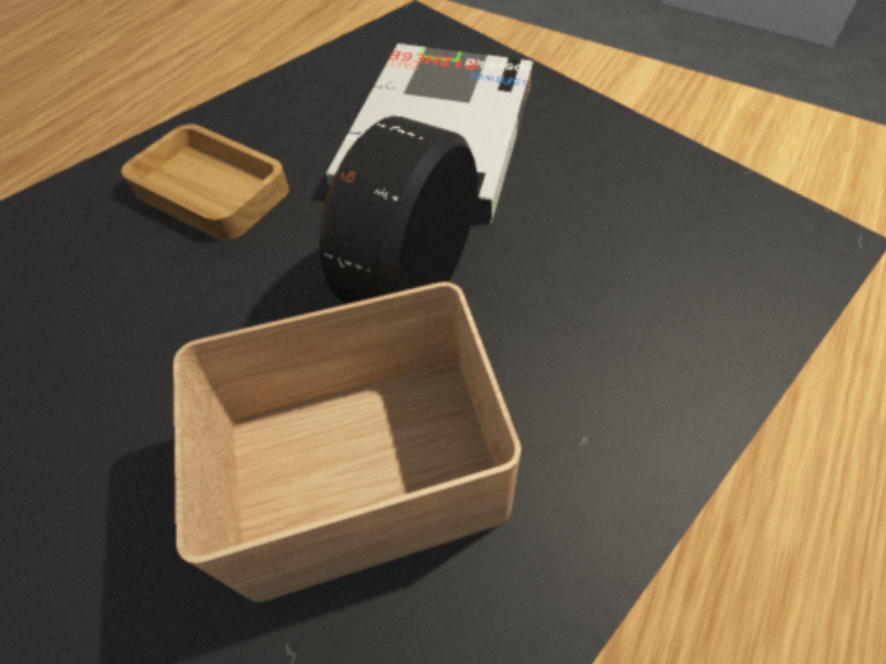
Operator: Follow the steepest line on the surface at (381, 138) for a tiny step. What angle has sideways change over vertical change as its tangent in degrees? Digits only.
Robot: 89
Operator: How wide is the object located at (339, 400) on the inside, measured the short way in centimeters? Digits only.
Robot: 7.3
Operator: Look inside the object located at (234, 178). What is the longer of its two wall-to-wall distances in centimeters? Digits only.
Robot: 7.0
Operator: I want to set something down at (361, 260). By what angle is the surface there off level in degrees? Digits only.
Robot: 66
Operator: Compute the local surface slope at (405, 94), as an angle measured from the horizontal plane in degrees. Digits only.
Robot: 0
